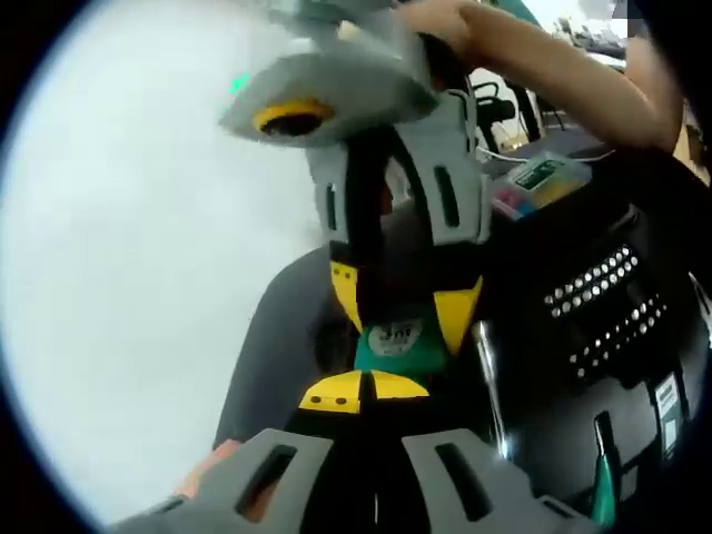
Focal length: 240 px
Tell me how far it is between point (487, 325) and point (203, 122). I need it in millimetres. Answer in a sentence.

Point (203, 122) lies at a distance from point (487, 325) of about 634 mm.

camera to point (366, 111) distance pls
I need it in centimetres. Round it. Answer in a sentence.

The range from the camera to point (366, 111) is 7 cm.

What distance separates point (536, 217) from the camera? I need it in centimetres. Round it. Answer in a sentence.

Point (536, 217) has a depth from the camera of 14 cm.

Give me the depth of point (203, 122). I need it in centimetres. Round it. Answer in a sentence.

Point (203, 122) appears at a camera distance of 38 cm.

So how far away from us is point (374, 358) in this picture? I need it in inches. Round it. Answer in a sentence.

The range from the camera to point (374, 358) is 5 in.

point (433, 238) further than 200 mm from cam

no

